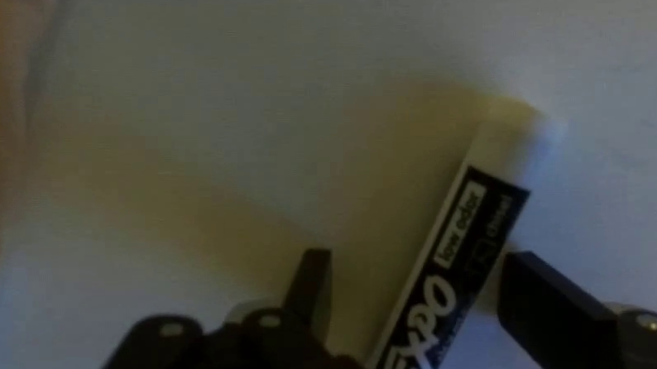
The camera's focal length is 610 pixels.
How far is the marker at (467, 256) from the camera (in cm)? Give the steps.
Physical size ≈ 1.7 cm
Edge pixels: (428, 236), (491, 268)
Apparent size = sqrt((491 - 428)^2 + (268 - 236)^2) = 71 px
Distance from the camera = focal length * physical size / apparent size = 610 * 1.7 / 71 = 14.6 cm
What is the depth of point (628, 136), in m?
0.16
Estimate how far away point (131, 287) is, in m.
0.17
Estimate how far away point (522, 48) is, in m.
0.15
